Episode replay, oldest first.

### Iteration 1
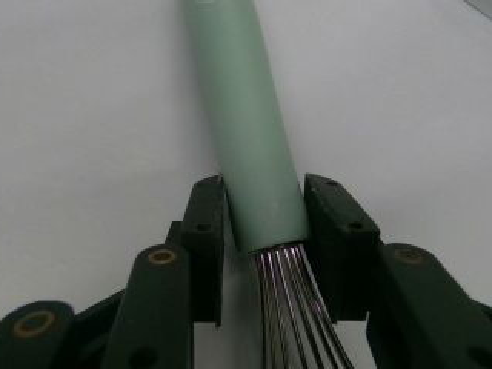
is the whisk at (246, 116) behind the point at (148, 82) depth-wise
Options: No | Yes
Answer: No
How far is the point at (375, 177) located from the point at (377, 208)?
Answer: 1.1 centimeters

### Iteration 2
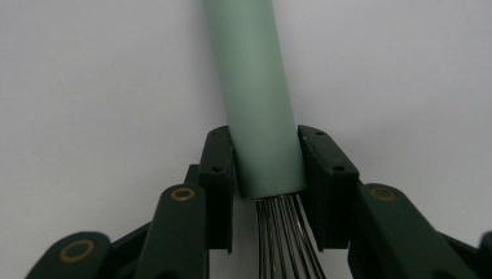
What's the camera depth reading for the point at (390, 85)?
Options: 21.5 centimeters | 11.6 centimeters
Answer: 11.6 centimeters
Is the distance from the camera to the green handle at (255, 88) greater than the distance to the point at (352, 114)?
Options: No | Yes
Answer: No
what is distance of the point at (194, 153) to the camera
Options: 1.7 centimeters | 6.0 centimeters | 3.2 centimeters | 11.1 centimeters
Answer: 11.1 centimeters
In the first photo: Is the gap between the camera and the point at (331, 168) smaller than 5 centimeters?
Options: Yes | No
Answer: No
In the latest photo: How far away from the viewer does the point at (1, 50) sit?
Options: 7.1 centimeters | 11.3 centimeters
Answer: 11.3 centimeters
